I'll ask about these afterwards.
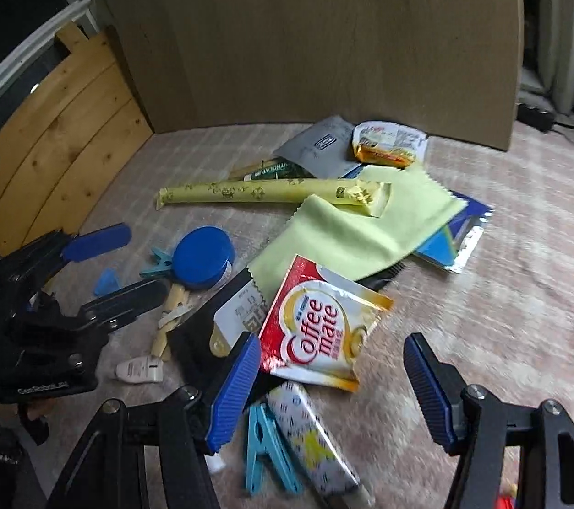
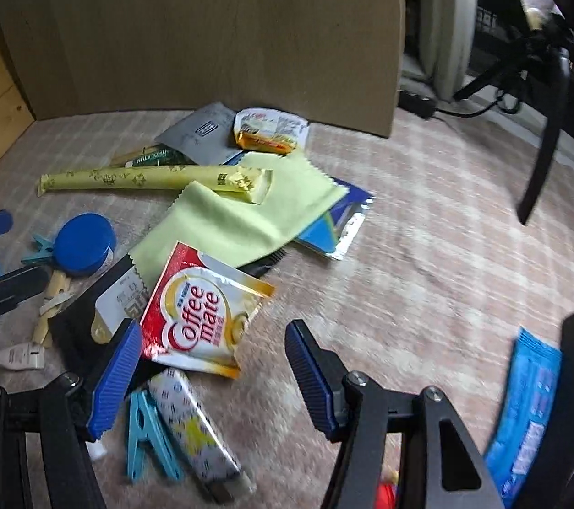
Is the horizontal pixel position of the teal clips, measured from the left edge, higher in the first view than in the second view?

yes

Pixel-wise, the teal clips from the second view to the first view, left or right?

right

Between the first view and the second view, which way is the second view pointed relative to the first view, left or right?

right

